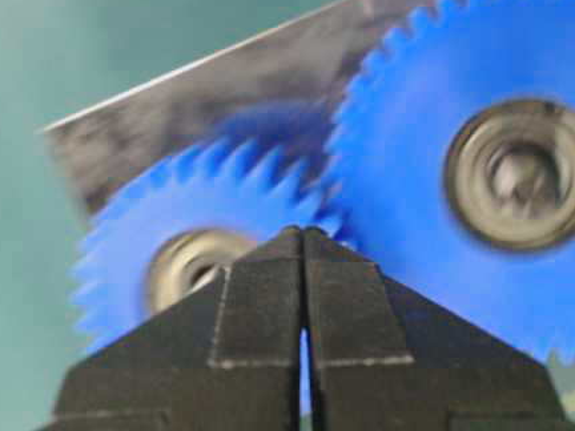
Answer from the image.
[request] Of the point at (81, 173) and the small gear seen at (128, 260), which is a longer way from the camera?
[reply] The point at (81, 173).
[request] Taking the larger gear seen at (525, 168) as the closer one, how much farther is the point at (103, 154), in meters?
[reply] 0.054 metres.
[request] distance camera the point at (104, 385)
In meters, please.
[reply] 0.087 metres.
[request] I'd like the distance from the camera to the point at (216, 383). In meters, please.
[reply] 0.088 metres.
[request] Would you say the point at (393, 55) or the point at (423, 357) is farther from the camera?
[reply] The point at (393, 55).
